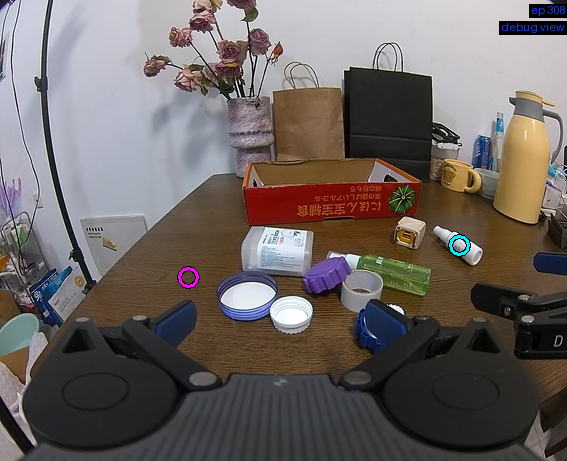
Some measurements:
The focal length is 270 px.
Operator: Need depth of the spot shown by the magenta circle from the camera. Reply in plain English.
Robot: Around 13.0 inches.
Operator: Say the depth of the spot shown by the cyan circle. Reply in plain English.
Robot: The depth is 13.0 inches.
